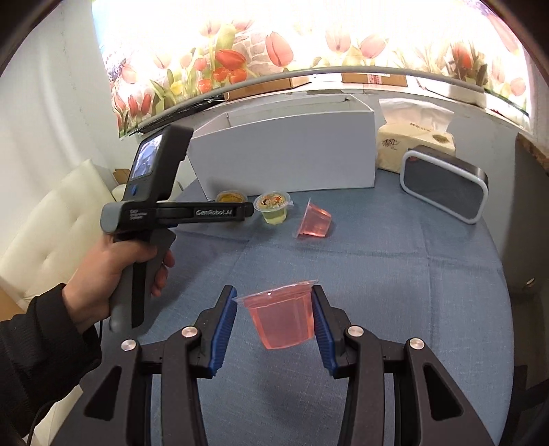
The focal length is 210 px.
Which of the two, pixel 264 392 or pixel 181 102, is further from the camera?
pixel 181 102

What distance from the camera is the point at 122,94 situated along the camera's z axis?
0.521m

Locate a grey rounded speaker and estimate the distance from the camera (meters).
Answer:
[445, 189], 0.203 meters

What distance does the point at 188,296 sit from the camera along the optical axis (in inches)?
8.74

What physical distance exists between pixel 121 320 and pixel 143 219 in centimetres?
10.9

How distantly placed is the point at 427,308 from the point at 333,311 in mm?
131

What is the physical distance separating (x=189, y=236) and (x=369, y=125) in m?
0.300

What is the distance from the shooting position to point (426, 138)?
23.1 cm

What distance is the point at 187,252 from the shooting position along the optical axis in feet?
0.908

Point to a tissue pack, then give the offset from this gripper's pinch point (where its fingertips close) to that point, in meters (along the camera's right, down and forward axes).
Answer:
(415, 140), offset (0.222, -0.185, 0.114)

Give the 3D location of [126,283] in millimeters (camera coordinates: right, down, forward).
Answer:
(-139, 45, 167)

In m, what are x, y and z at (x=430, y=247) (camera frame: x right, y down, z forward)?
(0.183, 0.012, 0.190)

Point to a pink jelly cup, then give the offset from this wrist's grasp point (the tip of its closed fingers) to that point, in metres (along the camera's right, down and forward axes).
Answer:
(281, 319), offset (0.004, 0.003, -0.033)

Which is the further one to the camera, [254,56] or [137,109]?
[137,109]

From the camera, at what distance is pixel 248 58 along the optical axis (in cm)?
38.7

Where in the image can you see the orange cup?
[232, 197]

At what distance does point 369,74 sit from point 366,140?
18.03 inches

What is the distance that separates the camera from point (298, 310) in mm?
100

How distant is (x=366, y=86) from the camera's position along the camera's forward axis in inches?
15.88

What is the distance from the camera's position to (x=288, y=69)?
0.390 metres

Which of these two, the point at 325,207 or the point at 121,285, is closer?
the point at 121,285
